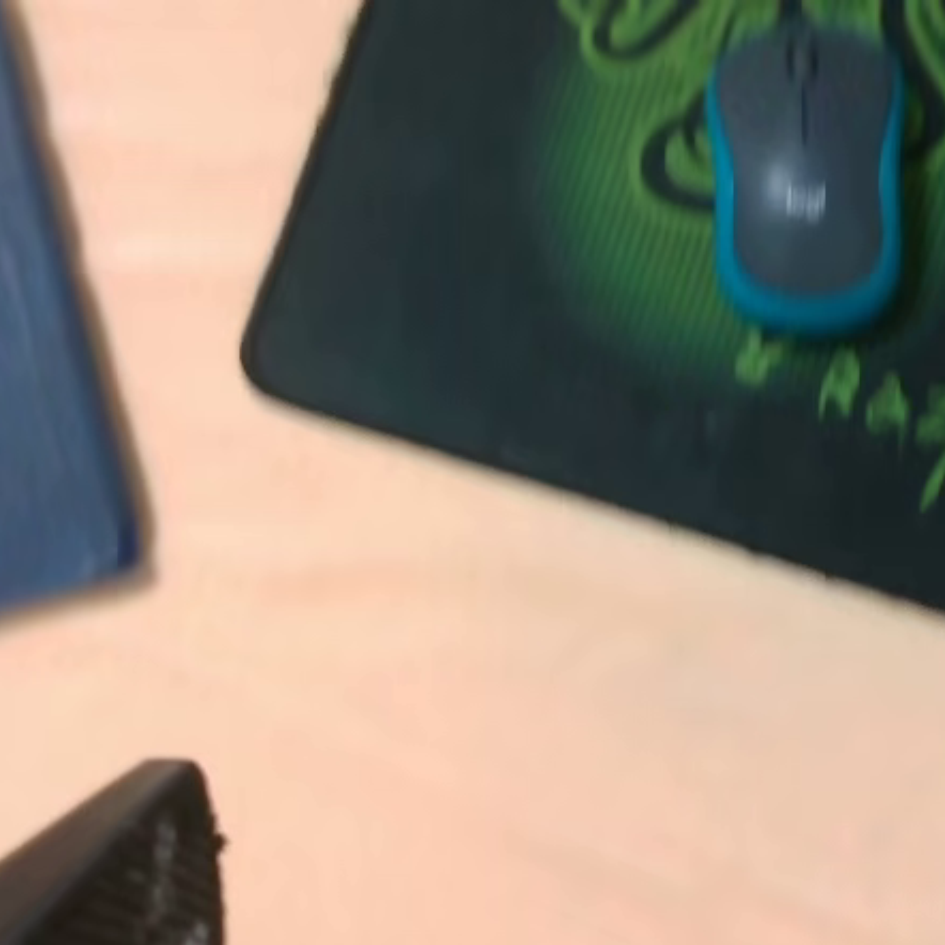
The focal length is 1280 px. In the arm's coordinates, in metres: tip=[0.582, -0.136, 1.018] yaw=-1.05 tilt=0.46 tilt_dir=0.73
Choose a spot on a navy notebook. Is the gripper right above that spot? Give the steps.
Navy notebook: pixel (58, 524)
Where the gripper would land: (770, 674)
Offset right in the picture: about -0.230 m
Offset up in the picture: about 0.050 m
Picture right, in the arm's axes = (cos(yaw), sin(yaw)) = (cos(-1.05), sin(-1.05)) = (0.498, -0.867)
Picture up, in the arm's axes = (-sin(yaw), cos(yaw)) = (0.867, 0.498)
Move = offset right * picture right + offset up * picture up = -0.230 * (0.498, -0.867) + 0.050 * (0.867, 0.498) = (-0.071, 0.224) m
Goal = tip + move = (0.582, -0.136) + (-0.071, 0.224) = (0.511, 0.088) m
Length of the move = sqrt((-0.071)^2 + 0.224^2) = 0.235 m
Lined up (within 0.02 m)? 0.235 >= 0.02, so no
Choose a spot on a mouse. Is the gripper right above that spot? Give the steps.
Mouse: pixel (804, 101)
Where the gripper would land: (770, 674)
Offset right in the picture: about 0.013 m
Offset up in the picture: about 0.168 m
Picture right, in the arm's axes = (cos(yaw), sin(yaw)) = (cos(-1.05), sin(-1.05)) = (0.498, -0.867)
Picture up, in the arm's axes = (-sin(yaw), cos(yaw)) = (0.867, 0.498)
Move = offset right * picture right + offset up * picture up = 0.013 * (0.498, -0.867) + 0.168 * (0.867, 0.498) = (0.152, 0.072) m
Goal = tip + move = (0.582, -0.136) + (0.152, 0.072) = (0.734, -0.064) m
Length of the move = sqrt(0.152^2 + 0.072^2) = 0.168 m
Lined up (within 0.02 m)? 0.168 >= 0.02, so no
